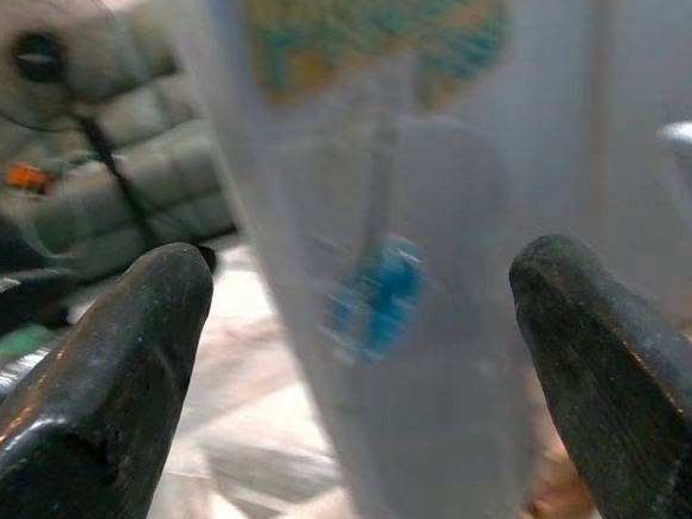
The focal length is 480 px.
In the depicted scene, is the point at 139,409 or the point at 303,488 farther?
the point at 303,488

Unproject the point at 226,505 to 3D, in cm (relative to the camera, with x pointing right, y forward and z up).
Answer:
(-23.2, 93.0, -47.7)

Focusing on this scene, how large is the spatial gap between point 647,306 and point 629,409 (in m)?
0.016

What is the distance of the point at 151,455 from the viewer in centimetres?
6.8

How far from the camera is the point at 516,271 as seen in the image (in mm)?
97

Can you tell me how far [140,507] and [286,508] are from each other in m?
0.941

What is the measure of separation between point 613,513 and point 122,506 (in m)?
0.067

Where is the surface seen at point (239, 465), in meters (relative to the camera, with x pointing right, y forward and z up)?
(-0.220, 0.988, -0.424)

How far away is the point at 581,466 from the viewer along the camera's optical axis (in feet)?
0.247

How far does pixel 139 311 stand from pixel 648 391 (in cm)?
7.1

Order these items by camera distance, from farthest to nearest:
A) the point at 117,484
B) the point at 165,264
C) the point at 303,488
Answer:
the point at 303,488 → the point at 165,264 → the point at 117,484

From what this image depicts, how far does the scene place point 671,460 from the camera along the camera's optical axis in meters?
0.060

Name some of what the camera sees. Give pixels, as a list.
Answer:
- blue sticker (375, 303)

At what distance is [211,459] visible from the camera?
101.5 centimetres

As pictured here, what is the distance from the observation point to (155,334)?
71 millimetres

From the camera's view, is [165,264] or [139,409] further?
[165,264]

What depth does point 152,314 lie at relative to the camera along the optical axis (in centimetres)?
7.2

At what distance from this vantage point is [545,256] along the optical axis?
0.298ft
